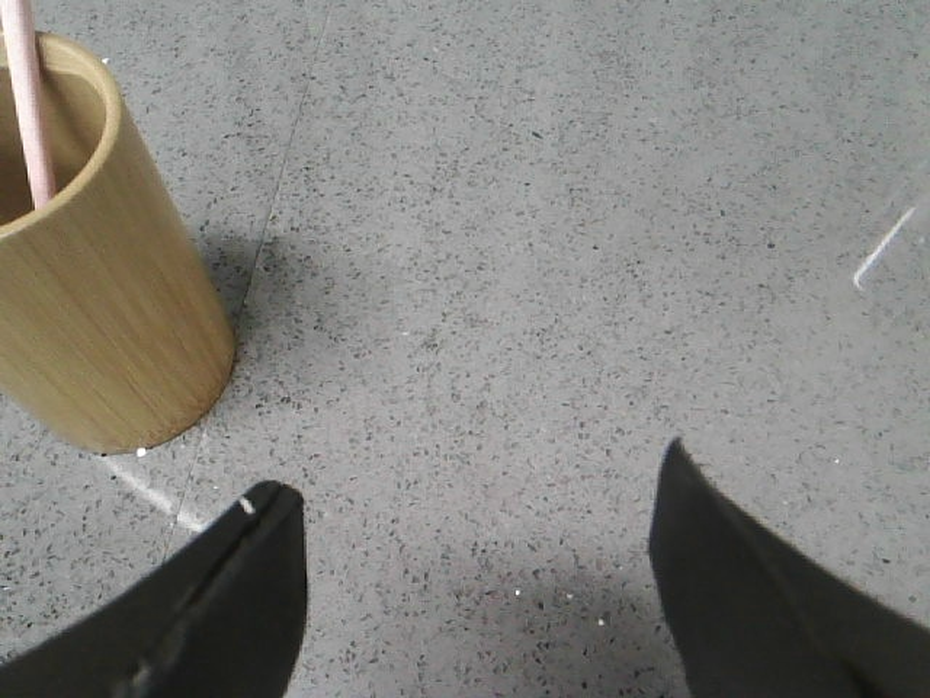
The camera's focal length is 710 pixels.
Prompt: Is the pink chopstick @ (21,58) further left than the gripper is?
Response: Yes

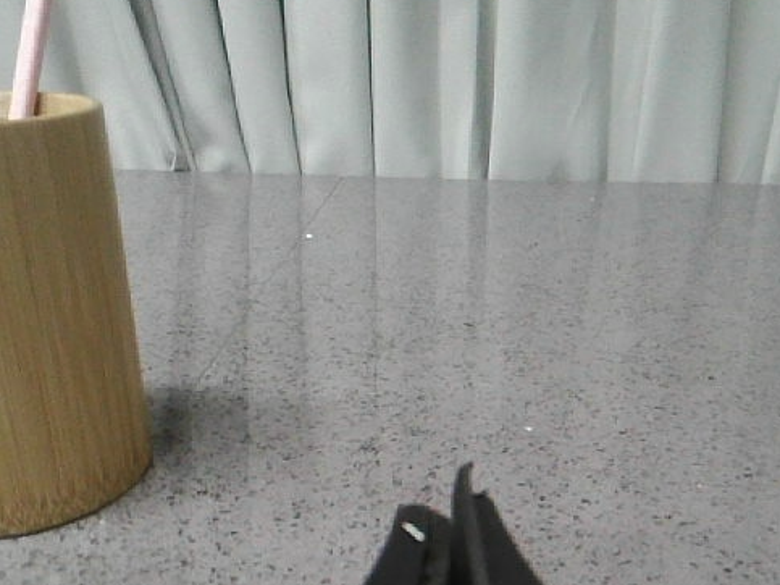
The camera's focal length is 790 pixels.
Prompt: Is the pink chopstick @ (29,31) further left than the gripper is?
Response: Yes

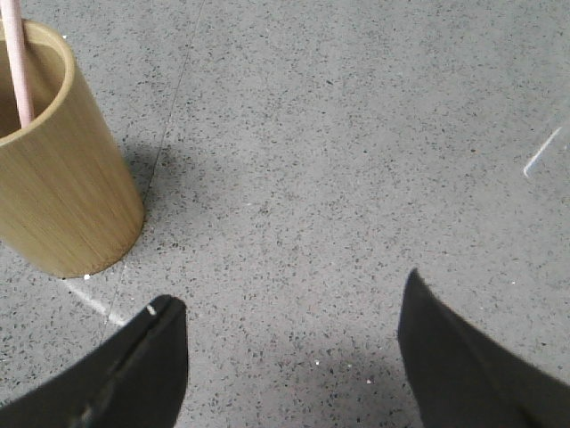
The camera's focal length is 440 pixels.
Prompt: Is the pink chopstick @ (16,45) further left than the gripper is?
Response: Yes

